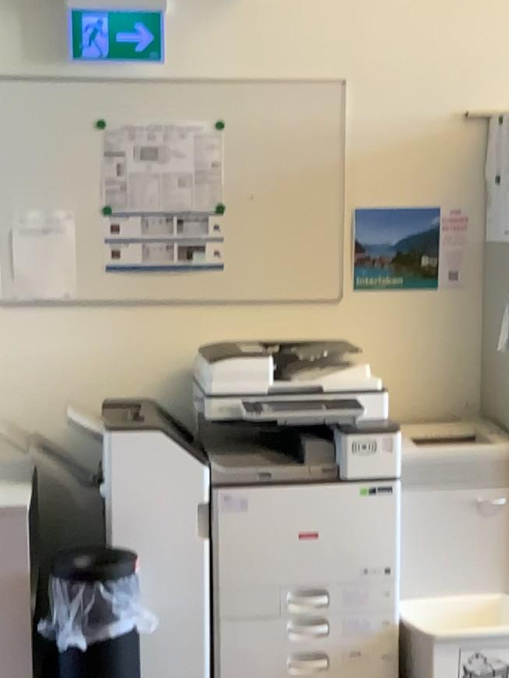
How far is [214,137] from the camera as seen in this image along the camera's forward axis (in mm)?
4304

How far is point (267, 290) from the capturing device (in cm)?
441

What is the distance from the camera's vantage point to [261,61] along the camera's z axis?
432 centimetres

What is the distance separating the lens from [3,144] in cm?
420

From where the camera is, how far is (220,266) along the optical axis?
4.37 metres

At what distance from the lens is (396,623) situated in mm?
3846

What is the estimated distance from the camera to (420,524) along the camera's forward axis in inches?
158

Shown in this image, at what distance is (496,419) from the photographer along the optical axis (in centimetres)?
428

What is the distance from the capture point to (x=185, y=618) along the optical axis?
3753 millimetres
